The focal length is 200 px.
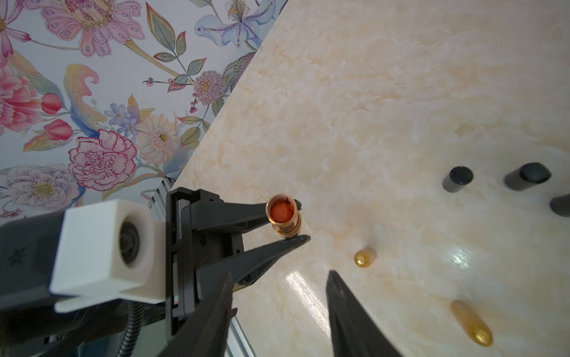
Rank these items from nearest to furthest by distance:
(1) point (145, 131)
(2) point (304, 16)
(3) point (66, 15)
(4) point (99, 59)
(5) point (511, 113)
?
(5) point (511, 113)
(3) point (66, 15)
(4) point (99, 59)
(2) point (304, 16)
(1) point (145, 131)

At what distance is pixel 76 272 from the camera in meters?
0.07

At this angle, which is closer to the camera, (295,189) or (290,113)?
(295,189)

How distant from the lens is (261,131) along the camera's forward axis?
1.446 ft

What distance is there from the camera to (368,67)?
0.35 metres

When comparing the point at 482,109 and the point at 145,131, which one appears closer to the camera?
the point at 482,109

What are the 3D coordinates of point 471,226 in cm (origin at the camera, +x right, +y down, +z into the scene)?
(22.9, 6.1, 23.6)

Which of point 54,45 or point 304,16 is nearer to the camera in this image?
point 54,45

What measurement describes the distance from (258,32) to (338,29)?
24.6 centimetres

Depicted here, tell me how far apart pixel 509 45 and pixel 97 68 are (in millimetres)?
668

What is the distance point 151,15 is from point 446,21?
525mm

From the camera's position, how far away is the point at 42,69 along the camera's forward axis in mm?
345

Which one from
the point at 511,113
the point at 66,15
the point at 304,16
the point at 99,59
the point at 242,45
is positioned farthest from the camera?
the point at 242,45

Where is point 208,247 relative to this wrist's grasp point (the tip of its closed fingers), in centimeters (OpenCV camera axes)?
(-5.2, 0.1, 5.1)

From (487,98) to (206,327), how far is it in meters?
0.38

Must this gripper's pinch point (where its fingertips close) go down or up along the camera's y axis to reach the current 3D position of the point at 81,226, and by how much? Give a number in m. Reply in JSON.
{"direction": "up", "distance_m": 0.030}

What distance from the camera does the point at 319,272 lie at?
309 millimetres

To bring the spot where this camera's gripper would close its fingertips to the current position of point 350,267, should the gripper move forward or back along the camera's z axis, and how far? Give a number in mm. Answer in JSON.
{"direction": "forward", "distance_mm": 194}

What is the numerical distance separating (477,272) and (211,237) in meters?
0.29

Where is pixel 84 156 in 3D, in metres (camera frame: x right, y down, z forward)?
(-0.439, -0.030, 0.450)

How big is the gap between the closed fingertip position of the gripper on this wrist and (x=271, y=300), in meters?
0.29

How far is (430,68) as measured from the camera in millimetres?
299

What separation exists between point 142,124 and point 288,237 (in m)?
0.51

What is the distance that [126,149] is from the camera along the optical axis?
0.50 meters

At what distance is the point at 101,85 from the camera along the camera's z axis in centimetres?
40.7

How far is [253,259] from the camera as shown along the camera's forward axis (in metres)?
0.13

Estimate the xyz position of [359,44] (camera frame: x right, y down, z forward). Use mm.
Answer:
(151, -219, 369)
